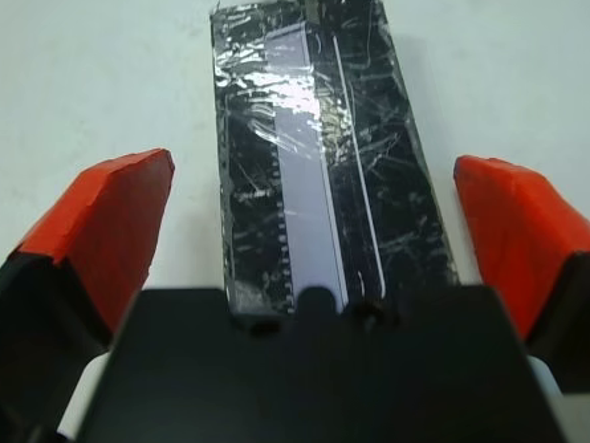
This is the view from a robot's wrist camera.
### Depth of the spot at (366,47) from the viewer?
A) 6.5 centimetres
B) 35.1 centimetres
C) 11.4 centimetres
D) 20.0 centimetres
C

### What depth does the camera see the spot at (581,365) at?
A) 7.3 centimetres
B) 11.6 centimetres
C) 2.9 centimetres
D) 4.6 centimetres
A

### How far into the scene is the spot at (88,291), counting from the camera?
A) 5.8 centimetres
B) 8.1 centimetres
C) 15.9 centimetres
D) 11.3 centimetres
B

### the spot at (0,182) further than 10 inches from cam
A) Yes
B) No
B

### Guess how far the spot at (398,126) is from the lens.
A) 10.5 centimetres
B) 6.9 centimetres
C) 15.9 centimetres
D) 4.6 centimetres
A

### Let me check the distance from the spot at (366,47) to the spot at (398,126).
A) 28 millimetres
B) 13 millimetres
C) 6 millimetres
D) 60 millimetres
A

